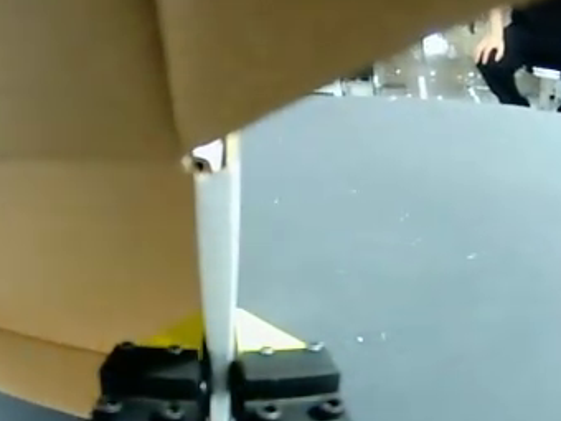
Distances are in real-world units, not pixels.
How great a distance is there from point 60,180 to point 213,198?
60 mm

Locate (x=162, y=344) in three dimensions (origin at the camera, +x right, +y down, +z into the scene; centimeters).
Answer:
(-3.0, 3.7, 8.5)

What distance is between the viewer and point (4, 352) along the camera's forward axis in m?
0.13

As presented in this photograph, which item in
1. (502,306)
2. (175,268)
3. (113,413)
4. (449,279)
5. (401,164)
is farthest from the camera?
(401,164)

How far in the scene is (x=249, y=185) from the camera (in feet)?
1.15

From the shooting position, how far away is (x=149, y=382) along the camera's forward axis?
6.6 cm

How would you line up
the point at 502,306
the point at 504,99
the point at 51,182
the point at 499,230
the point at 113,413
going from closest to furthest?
the point at 113,413, the point at 51,182, the point at 502,306, the point at 499,230, the point at 504,99

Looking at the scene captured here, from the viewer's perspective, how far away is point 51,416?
5.93 inches

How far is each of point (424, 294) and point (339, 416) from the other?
0.17m

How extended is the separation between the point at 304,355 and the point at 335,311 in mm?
136

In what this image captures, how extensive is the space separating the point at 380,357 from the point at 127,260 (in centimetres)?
14.7

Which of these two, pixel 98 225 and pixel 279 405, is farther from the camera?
pixel 98 225

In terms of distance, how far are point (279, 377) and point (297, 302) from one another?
5.99 inches

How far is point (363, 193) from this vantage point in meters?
0.31

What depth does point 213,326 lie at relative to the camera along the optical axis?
0.254ft

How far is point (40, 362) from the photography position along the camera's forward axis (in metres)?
0.14

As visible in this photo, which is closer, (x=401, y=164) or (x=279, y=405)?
(x=279, y=405)

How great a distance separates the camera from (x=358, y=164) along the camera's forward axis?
35.5 cm

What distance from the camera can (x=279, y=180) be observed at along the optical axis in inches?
13.83

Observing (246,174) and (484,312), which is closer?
(484,312)

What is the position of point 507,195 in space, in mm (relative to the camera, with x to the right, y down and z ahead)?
(214, -8, 273)

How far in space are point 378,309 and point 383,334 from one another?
0.02 meters

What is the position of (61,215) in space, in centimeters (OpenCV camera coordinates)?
(-7.1, 0.3, 9.7)
